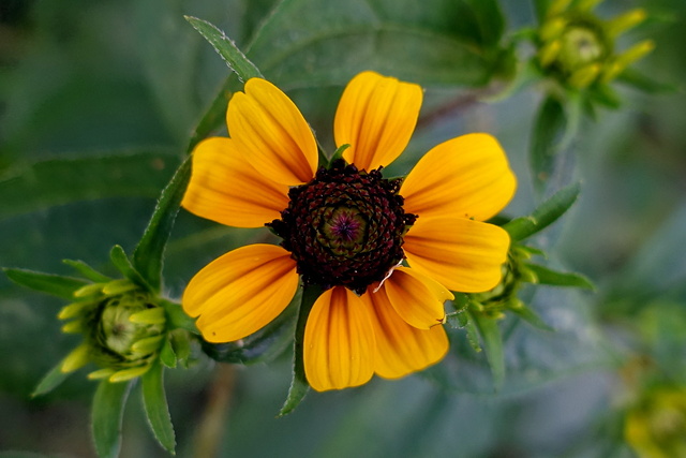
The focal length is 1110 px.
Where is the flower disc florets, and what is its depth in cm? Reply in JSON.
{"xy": [344, 227], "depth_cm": 12.1}
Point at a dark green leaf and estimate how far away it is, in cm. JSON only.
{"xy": [297, 353], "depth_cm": 12.3}
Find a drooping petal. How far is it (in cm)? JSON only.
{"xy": [460, 179], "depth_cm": 12.3}
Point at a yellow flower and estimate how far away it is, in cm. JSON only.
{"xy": [346, 230], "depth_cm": 12.1}
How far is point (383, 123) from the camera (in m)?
0.126
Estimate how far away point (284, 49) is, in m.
0.145
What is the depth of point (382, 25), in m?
0.159
